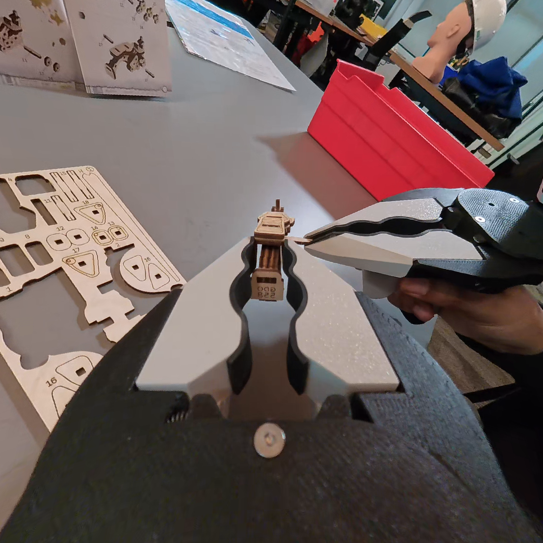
Of the surface at (395, 68) and the surface at (206, 72), the more distant from the viewpoint is the surface at (395, 68).
Seen from the camera, the surface at (224, 131) lies at a depth of 30.9 cm.
Of the surface at (13, 110) and the surface at (344, 48), the one sitting further away is the surface at (344, 48).
The range from the camera to the surface at (174, 447) is 5.0 cm.
The depth of the surface at (501, 302) is 17.9 cm.
